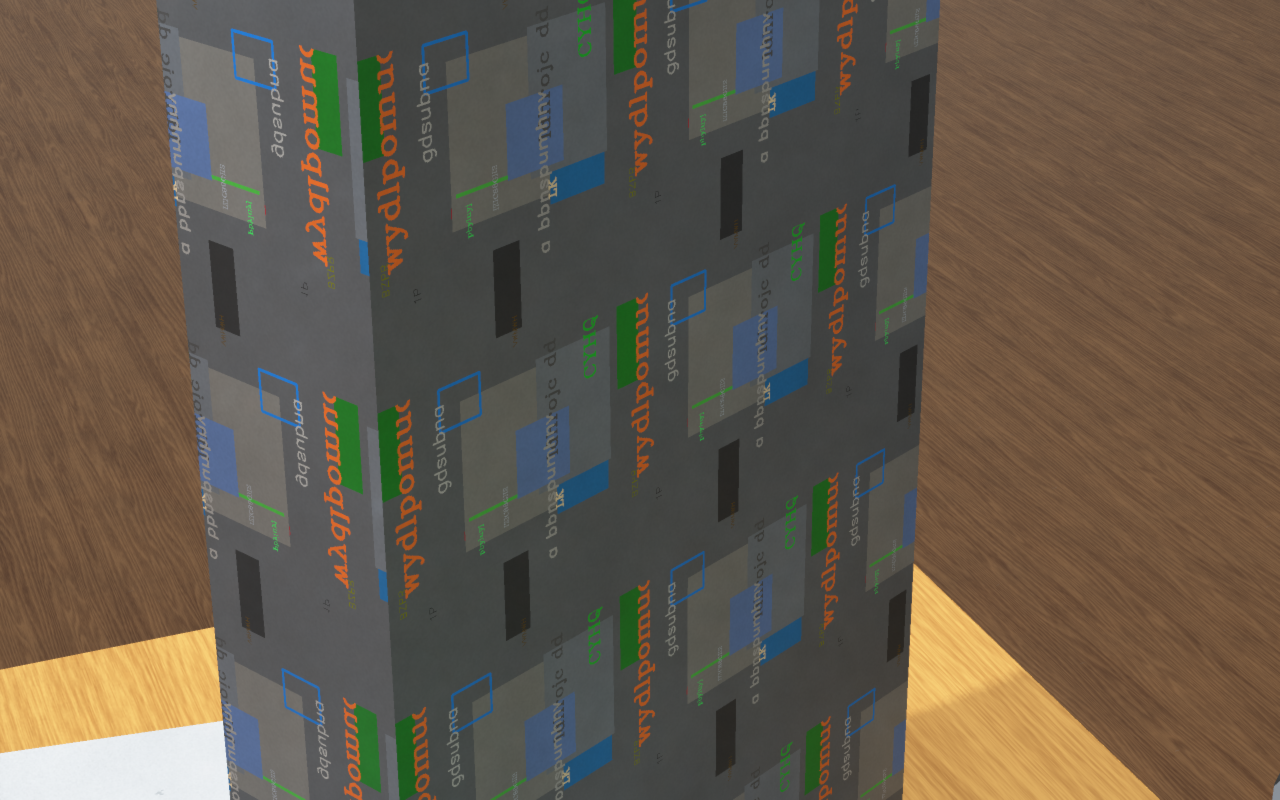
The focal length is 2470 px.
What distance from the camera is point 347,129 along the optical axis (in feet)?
1.496

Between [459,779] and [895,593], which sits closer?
[459,779]

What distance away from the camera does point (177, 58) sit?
484 millimetres

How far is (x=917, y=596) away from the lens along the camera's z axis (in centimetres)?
82.6

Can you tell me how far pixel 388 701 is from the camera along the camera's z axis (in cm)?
50.7

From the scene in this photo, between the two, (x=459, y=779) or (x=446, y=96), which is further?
(x=459, y=779)

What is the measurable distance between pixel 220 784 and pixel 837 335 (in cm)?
25.1

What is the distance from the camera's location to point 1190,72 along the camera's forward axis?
433.1 centimetres

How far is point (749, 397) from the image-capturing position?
1.877 feet

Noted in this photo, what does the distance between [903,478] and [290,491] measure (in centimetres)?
19.0

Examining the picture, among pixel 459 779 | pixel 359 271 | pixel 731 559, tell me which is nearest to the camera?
pixel 359 271

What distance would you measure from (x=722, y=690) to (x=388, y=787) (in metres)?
0.109

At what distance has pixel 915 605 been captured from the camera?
2.691ft

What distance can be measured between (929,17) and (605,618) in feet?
0.532

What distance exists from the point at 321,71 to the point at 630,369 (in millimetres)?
112

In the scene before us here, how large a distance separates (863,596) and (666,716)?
7.8 cm

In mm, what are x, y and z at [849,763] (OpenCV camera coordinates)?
(56, 97, 655)

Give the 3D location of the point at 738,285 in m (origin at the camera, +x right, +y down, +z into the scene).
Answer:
(0.022, -0.026, 0.556)

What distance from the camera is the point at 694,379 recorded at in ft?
1.817

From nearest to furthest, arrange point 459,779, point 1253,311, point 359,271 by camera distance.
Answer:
point 359,271
point 459,779
point 1253,311

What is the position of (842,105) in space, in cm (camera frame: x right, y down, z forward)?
(4.7, -6.8, 56.7)

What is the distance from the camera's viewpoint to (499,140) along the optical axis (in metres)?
0.483

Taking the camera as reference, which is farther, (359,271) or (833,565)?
(833,565)
